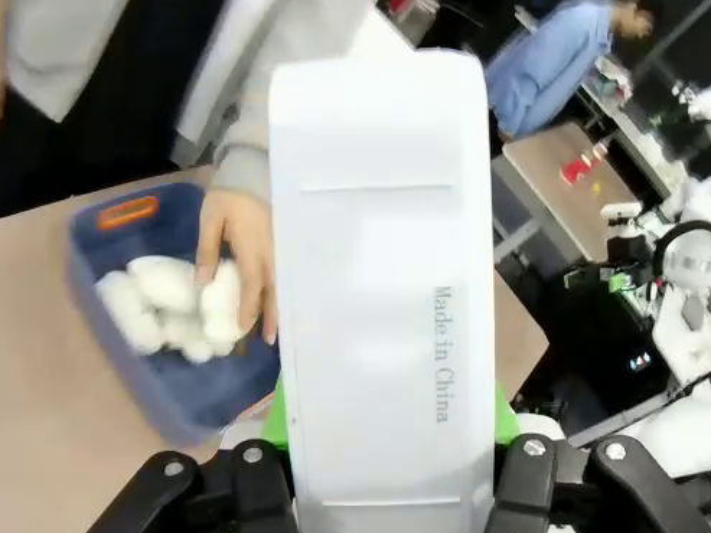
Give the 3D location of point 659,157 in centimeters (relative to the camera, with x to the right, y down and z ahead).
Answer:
(266.3, -94.7, 398.5)

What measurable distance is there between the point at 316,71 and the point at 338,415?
70mm

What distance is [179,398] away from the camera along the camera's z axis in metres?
0.552

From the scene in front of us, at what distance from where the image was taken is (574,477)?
100 millimetres

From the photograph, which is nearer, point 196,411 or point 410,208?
point 410,208

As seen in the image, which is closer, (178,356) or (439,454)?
(439,454)

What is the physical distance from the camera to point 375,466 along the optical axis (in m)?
0.105

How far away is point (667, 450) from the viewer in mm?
673

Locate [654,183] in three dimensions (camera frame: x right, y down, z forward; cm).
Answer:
(252.2, -69.2, 389.4)

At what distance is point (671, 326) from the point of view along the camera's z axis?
185.8 cm

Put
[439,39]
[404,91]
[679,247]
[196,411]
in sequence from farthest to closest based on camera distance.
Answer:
[439,39]
[679,247]
[196,411]
[404,91]

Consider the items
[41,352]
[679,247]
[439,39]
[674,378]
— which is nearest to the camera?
[41,352]

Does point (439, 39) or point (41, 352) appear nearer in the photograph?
point (41, 352)

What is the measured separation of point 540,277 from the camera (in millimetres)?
2828

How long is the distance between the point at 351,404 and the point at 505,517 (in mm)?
38

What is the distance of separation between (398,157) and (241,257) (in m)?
0.466

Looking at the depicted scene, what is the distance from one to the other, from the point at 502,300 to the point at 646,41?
4127mm

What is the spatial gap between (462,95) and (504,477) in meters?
0.077

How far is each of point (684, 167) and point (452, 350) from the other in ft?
16.434

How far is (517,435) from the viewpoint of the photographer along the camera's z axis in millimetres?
108

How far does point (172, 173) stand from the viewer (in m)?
0.727

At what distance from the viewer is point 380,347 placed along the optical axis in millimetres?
102

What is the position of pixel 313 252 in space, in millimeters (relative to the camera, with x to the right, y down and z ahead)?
(-8, -3, 102)
